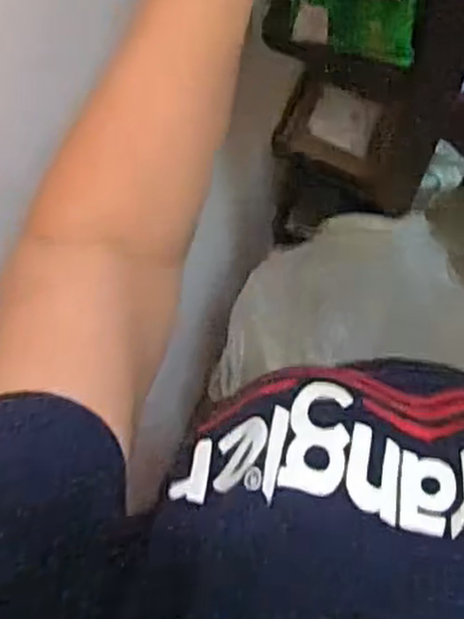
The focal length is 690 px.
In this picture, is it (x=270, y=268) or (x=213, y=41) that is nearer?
(x=213, y=41)

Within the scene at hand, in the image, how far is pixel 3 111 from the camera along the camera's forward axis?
1.206ft

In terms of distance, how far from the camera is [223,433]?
1.039ft

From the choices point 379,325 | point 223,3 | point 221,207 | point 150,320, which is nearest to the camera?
point 223,3

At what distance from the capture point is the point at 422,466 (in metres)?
0.31

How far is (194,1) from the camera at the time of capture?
0.939ft

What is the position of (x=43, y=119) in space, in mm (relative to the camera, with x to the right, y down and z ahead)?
(-103, -104, 383)

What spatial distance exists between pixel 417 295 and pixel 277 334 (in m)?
0.17

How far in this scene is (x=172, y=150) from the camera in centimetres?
32.6

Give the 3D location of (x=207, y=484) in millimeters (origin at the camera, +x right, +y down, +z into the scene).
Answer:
(-7, 65, 298)

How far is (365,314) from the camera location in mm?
823

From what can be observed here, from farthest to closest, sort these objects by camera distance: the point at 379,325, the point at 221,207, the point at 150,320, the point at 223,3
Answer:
the point at 221,207 > the point at 379,325 > the point at 150,320 > the point at 223,3

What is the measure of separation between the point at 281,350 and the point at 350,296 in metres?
0.10

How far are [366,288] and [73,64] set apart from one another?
0.52 meters

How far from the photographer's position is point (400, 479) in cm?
30.3

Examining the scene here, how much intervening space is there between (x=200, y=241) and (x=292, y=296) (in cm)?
14.4

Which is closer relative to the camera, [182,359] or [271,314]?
[271,314]

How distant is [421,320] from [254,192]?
307 mm

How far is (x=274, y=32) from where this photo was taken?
2.275ft

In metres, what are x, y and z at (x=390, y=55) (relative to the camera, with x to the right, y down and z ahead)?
(0.133, -0.213, 0.545)

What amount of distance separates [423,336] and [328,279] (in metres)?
0.13

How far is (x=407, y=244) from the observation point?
78.5 centimetres
